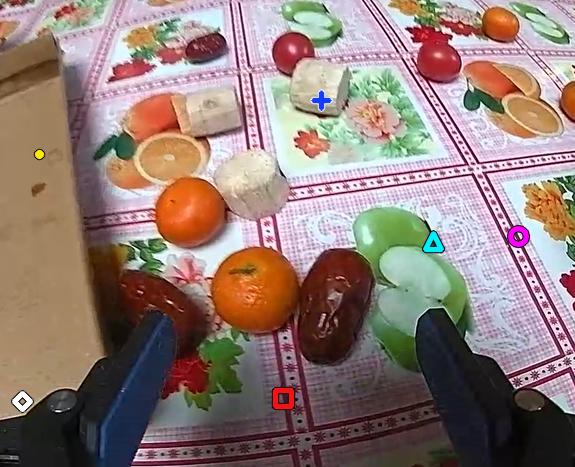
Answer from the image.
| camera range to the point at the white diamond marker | 153mm |
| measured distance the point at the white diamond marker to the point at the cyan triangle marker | 211mm |
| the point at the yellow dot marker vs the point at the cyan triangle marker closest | the point at the cyan triangle marker |
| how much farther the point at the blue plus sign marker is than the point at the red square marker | 79mm |
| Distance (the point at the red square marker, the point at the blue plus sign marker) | 166mm |
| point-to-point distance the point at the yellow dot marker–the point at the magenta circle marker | 295mm |
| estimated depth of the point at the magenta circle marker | 198mm |
